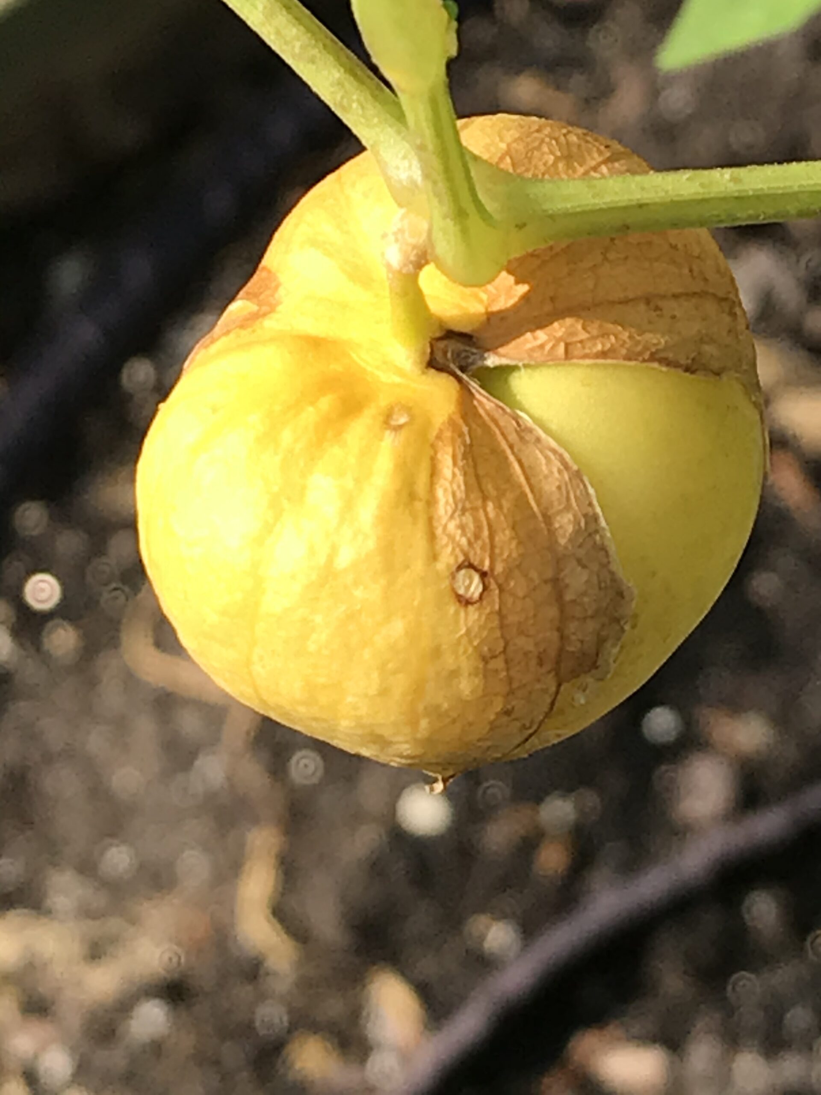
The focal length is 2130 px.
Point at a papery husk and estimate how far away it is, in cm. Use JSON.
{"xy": [417, 471], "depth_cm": 14.4}
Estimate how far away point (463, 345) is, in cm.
14.8
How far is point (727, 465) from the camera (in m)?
0.15
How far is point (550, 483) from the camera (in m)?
0.14
